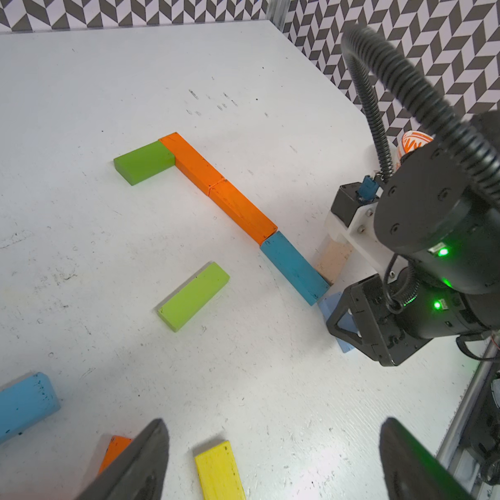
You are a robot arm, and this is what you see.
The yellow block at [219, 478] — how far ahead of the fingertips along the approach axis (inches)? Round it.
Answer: 2
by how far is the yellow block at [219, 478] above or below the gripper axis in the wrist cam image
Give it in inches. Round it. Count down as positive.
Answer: 6
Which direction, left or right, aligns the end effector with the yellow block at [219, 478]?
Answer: left
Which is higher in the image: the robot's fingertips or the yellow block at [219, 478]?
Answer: the robot's fingertips
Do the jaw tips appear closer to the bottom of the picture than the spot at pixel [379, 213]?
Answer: yes
